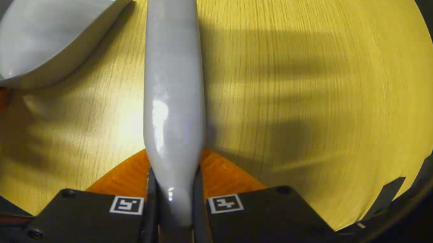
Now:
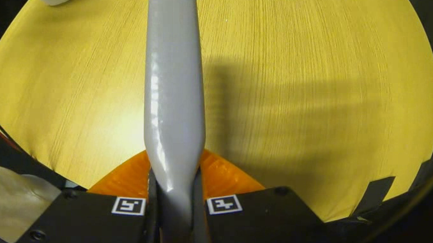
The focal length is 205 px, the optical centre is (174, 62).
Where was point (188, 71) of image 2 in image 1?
moved
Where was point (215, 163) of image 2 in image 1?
on the gripper
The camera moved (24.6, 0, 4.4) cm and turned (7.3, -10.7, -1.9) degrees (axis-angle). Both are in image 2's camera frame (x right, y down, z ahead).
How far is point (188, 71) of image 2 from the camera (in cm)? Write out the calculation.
Match in image 1: it moved, so can't triangulate
Depth by eye ≈ 11.4 cm
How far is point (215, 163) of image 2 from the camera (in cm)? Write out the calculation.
Match in image 1: it moves with the camera, so can't triangulate
Depth by eye ≈ 10.5 cm
